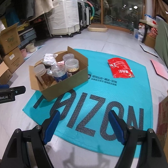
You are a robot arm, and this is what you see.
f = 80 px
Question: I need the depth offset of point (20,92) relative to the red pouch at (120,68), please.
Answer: Around -30.5 centimetres, I think.

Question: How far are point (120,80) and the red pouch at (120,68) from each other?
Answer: Close to 8.2 centimetres.

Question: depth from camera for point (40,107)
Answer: Somewhere near 31.8 centimetres.

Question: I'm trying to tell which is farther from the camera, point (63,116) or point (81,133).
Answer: It would be point (63,116).

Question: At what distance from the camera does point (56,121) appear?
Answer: Maybe 9.4 centimetres.

